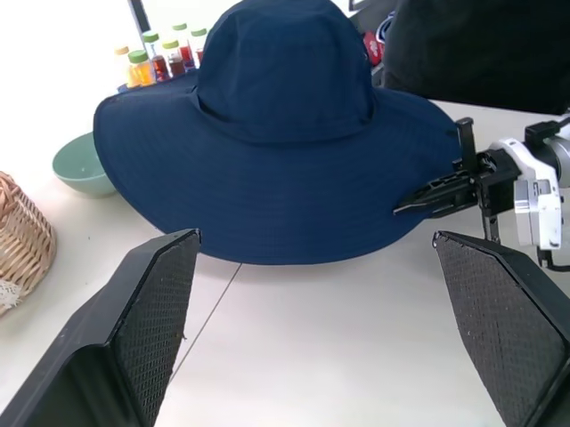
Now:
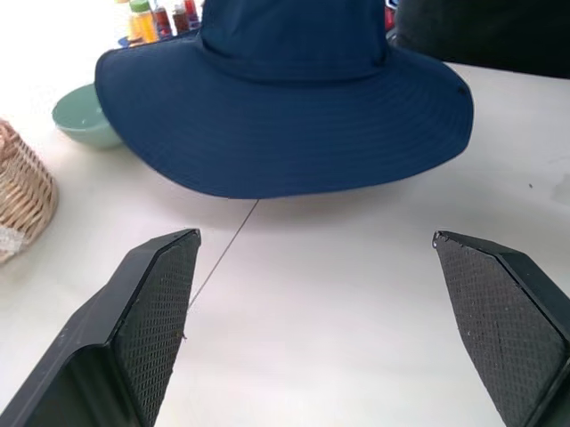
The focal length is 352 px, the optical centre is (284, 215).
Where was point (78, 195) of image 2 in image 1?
[76, 243]
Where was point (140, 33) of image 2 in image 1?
[138, 80]
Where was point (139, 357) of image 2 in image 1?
on the gripper
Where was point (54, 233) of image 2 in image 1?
[52, 283]
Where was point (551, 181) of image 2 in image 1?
hidden
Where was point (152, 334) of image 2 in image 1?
on the gripper
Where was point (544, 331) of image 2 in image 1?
on the gripper
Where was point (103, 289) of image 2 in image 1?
on the gripper
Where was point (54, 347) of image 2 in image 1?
on the gripper
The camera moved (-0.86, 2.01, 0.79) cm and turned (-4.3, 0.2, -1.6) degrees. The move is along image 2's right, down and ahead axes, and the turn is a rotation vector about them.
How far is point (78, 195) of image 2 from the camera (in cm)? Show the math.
In image 1: (76, 243)
Lens distortion: small
Without the rotation = (76, 243) rotated by (4.3, -0.2, 1.6) degrees = (75, 211)
Parallax in y = 211 − 195 = 16 px
Pixels from centre = 211 − 215 = -4 px
Depth = (focal length × move down − pixels from centre × move ahead) / parallax = (352 × 2.01 − (-4) × 0.79) / 16 = (707.52 − (-3.16)) / 16 = 710.68 / 16 = 44.4 cm
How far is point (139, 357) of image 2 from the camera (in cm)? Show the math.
In image 1: it moves with the camera, so can't triangulate
Depth by eye ≈ 6.4 cm
